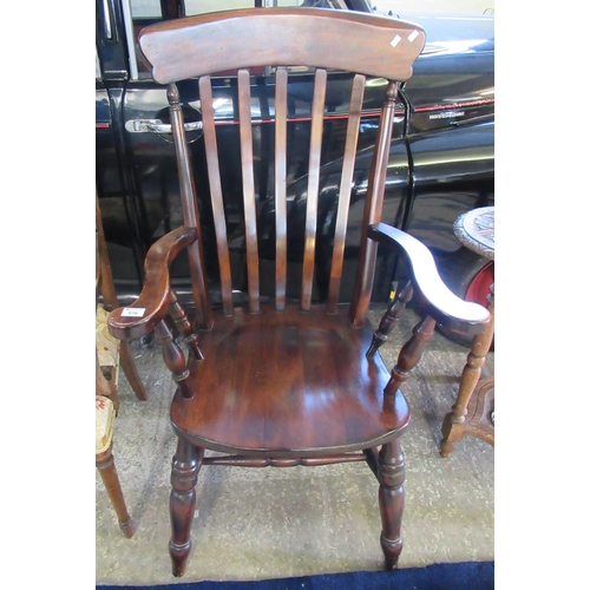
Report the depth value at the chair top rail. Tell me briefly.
Somewhere near 38.4 in.

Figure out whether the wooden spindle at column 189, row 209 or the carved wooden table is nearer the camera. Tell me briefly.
The wooden spindle is nearer.

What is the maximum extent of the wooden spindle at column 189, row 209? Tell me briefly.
About 18.5 in.

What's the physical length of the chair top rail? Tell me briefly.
Estimated 20.2 in.

